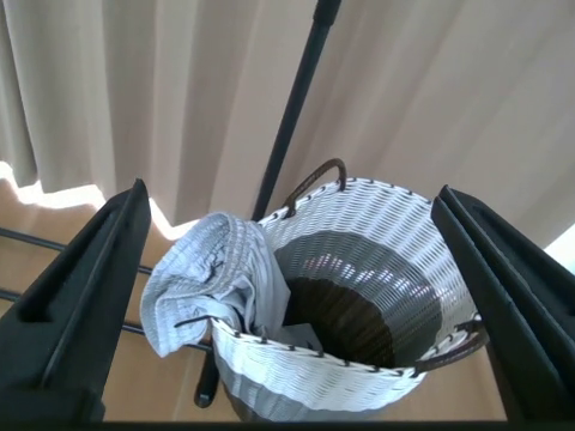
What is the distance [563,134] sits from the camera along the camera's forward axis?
881 millimetres

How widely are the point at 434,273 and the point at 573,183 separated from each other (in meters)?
0.422

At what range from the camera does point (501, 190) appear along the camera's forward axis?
1.018 m

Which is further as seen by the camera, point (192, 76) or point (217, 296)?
point (192, 76)

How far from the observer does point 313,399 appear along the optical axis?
53.6 centimetres

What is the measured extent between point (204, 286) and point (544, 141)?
84.8 centimetres

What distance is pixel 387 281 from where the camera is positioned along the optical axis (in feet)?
2.839

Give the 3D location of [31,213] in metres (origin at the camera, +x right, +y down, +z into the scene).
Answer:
(-0.636, -0.004, 0.939)

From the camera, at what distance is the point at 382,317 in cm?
89.9

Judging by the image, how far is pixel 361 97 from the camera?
829 millimetres

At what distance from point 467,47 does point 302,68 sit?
0.441 m

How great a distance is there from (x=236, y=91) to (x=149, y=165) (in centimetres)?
31.4

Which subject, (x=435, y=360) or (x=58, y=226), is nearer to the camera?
(x=435, y=360)

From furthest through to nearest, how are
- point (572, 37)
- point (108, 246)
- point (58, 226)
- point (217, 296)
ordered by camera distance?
point (58, 226) → point (572, 37) → point (217, 296) → point (108, 246)

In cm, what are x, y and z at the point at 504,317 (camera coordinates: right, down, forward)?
(7.1, 3.4, 13.2)

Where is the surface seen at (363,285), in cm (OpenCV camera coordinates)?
(17.0, 15.8, 89.1)

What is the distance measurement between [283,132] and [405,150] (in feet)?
1.478

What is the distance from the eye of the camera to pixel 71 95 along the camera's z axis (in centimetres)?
82.0

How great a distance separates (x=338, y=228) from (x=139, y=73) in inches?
20.13

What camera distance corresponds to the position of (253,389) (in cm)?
57.9

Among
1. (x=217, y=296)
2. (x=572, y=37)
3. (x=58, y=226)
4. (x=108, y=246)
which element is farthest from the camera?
(x=58, y=226)

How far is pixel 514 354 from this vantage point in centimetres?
12.7

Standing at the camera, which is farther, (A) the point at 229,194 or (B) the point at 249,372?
(A) the point at 229,194
